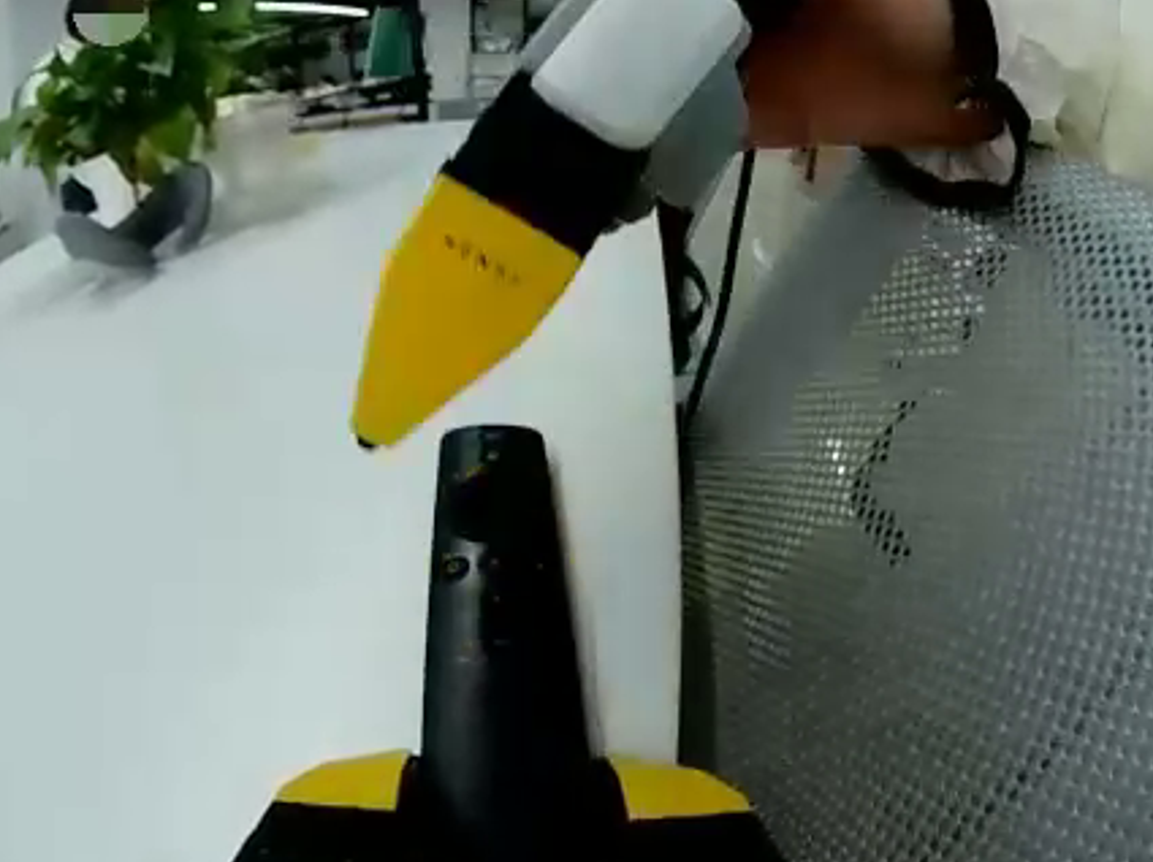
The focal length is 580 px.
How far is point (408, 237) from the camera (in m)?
0.08
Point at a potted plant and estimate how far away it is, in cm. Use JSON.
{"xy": [137, 98], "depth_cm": 38.6}
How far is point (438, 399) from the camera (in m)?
0.09
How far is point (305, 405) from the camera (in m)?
0.24
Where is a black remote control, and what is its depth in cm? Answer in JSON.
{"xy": [508, 776], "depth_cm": 10.2}
